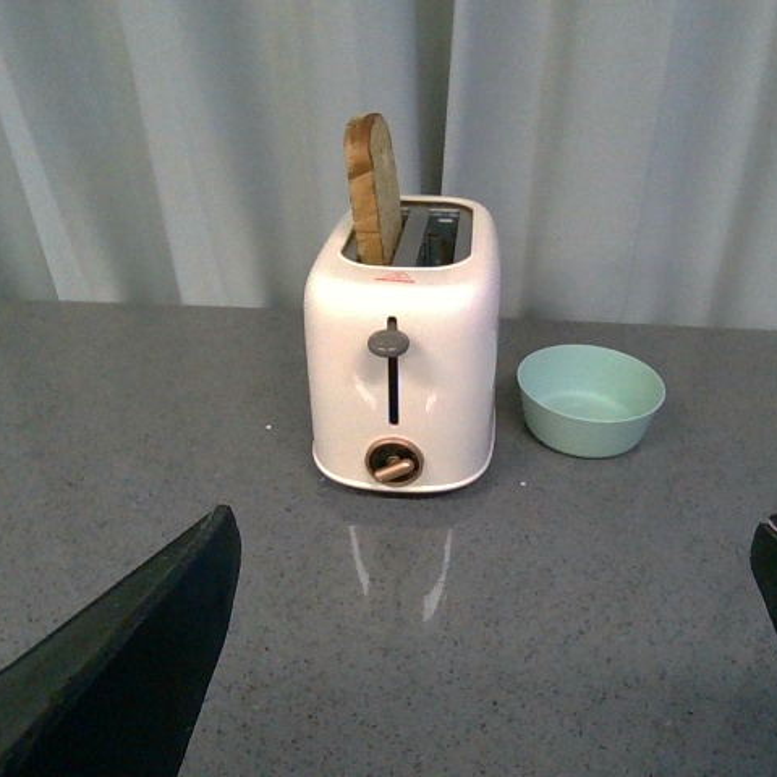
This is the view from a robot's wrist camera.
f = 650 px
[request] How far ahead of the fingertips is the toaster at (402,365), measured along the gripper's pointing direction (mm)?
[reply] 274 millimeters in the pointing direction.
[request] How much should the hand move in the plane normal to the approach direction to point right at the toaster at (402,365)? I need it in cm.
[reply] It's 2.7 centimeters to the left and 11.1 centimeters down in the gripper's frame.
